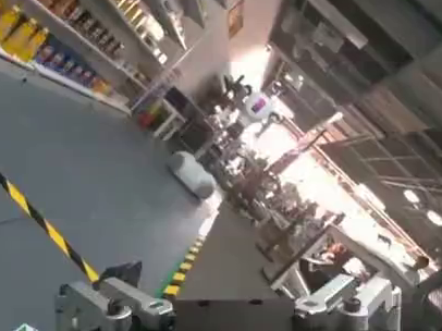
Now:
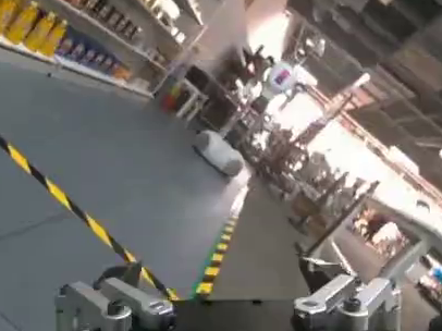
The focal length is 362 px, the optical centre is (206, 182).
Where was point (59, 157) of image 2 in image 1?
[24, 161]
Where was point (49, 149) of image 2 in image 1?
[14, 153]
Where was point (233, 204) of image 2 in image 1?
[201, 226]
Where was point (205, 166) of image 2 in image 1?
[176, 186]
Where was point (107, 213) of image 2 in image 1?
[67, 223]
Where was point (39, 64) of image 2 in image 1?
[15, 68]
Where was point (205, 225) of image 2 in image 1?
[170, 244]
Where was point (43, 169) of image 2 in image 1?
[4, 171]
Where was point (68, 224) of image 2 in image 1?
[24, 230]
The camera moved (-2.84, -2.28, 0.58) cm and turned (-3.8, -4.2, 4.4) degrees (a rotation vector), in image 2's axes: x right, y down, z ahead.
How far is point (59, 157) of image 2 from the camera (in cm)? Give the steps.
In image 1: (24, 161)
Lens distortion: small
Without the rotation = (24, 161) rotated by (3.8, 4.2, -4.4) degrees = (53, 151)
Disparity in x = 53 - 59 = -6 px, too small to triangulate
Depth by eye ≈ 149.3 cm
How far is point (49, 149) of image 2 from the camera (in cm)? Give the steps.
In image 1: (14, 153)
Lens distortion: small
Without the rotation = (14, 153) rotated by (3.8, 4.2, -4.4) degrees = (43, 144)
Disparity in x = 43 - 49 = -6 px, too small to triangulate
Depth by eye ≈ 148.5 cm
